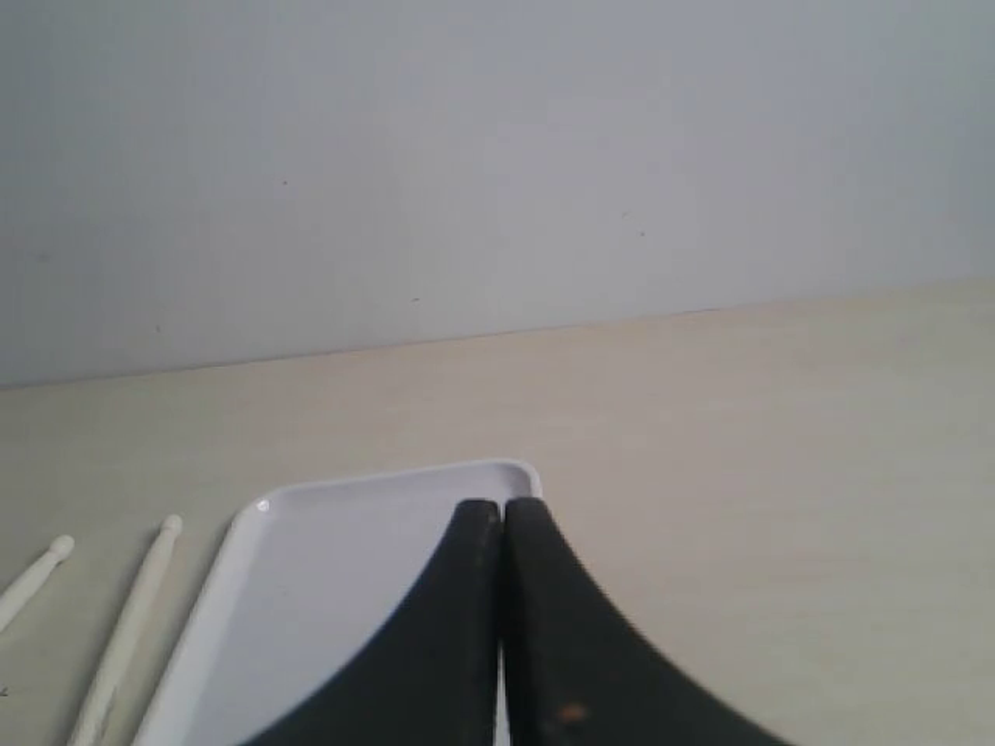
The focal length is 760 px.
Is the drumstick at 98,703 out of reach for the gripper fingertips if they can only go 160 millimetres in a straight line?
Yes.
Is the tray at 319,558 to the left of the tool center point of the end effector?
Yes.
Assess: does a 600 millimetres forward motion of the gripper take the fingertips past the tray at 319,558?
Yes.
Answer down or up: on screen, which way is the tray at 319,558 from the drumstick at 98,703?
up
